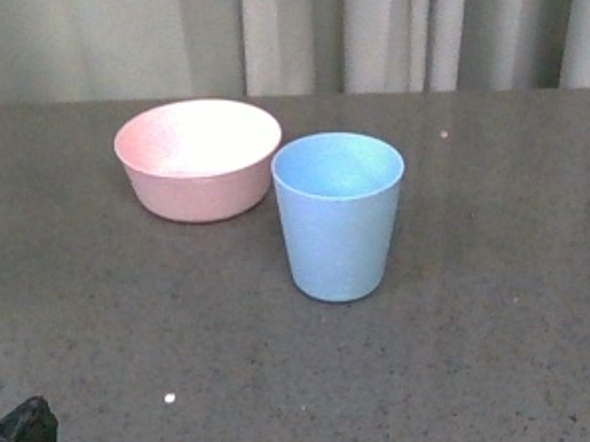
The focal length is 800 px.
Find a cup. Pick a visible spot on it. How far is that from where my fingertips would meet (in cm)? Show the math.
Where the fingertips would meet: pixel (380, 416), depth ~ 10.0 cm
Cup: pixel (338, 181), depth ~ 50.4 cm
Ahead = object depth - fingertip depth = 50.4 - 10.0 = 40.4 cm
Right of the fingertips ~ 0.5 cm
Down from the fingertips ~ -5.7 cm
Straight-line distance = sqrt(ahead**2 + right**2 + down**2) = sqrt(40.4**2 + 0.5**2 + (-5.7)**2) = 40.8 cm
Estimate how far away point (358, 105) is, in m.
0.730
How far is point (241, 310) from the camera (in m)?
0.484
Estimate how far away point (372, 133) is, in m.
0.682
